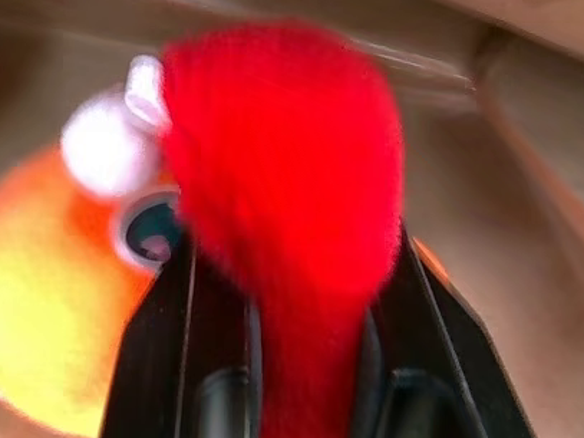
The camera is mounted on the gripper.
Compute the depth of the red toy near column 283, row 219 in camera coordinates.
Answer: approximately 66 mm
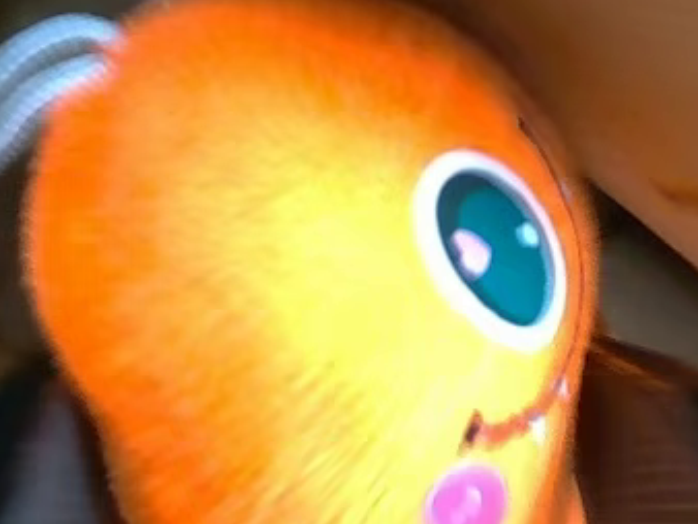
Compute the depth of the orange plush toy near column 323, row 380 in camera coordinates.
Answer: approximately 73 mm
